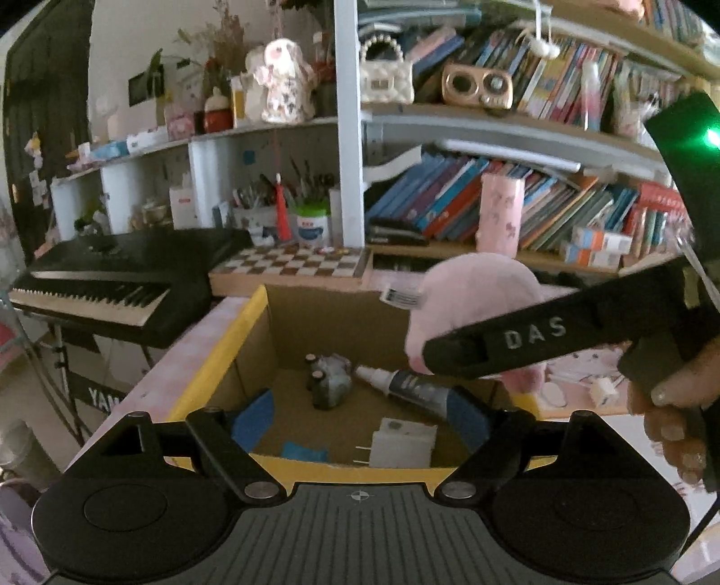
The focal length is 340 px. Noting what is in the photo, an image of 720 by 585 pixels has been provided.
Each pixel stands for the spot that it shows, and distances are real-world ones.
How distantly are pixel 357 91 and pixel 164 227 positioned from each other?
0.625m

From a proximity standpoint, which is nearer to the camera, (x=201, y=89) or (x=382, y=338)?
(x=382, y=338)

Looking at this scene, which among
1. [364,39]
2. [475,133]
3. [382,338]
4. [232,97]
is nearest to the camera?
[382,338]

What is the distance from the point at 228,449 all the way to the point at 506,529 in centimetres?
6.4

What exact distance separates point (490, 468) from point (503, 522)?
1.9cm

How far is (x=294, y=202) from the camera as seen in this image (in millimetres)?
820

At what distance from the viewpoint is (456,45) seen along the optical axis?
0.489m

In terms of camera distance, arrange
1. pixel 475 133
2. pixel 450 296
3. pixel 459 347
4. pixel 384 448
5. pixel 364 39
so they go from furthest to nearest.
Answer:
pixel 475 133, pixel 364 39, pixel 384 448, pixel 450 296, pixel 459 347

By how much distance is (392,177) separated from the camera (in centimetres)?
68.6

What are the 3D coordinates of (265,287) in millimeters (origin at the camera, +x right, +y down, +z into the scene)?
(-103, -24, 347)

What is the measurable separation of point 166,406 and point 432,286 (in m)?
0.340

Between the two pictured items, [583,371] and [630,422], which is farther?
[583,371]

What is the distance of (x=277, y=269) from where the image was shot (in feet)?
1.865

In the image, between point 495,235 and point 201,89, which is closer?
point 495,235

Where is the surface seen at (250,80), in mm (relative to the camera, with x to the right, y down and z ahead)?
(-204, -418, 484)

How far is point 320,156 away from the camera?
83.5cm

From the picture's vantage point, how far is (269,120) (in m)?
0.524

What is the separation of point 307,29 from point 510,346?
2.860 feet

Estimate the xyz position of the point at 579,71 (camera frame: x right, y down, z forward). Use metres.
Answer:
(0.448, -0.492, 0.452)

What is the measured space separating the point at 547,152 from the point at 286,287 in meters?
0.694

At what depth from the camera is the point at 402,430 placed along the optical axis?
297mm

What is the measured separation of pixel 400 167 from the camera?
2.003 feet

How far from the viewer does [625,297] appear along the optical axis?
3.14 inches
